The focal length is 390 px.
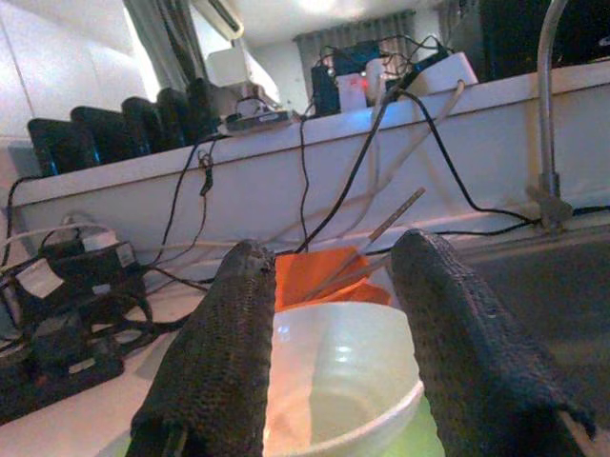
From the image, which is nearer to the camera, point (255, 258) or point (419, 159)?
point (255, 258)

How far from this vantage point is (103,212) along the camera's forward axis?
0.685m

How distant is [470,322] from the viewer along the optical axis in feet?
0.209

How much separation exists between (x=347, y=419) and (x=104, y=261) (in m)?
0.490

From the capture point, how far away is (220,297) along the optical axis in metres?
0.074

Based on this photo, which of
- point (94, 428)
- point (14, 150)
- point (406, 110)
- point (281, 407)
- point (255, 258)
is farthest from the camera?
point (14, 150)

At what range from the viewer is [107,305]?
58.3 centimetres

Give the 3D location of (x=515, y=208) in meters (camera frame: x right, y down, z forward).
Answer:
(0.335, -0.036, 0.620)

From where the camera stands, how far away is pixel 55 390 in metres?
0.406

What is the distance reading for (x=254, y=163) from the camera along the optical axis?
0.632m

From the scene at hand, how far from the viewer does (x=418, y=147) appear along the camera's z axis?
60.2cm

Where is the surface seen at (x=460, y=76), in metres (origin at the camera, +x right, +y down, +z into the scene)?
(0.222, -0.226, 0.558)

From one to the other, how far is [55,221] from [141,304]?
1.054 ft

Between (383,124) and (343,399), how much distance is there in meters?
0.434

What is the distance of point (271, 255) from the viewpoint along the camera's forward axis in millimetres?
98

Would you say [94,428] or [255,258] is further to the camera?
[94,428]

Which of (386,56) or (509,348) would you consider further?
(386,56)

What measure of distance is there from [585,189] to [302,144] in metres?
0.474

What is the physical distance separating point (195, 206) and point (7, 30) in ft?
1.822

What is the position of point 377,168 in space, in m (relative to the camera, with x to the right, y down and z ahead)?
(0.109, -0.099, 0.608)

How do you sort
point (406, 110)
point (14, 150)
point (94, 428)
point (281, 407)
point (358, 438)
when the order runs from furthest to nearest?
point (14, 150) → point (406, 110) → point (94, 428) → point (281, 407) → point (358, 438)

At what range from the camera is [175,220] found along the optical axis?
67.0cm

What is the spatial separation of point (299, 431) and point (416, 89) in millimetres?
519
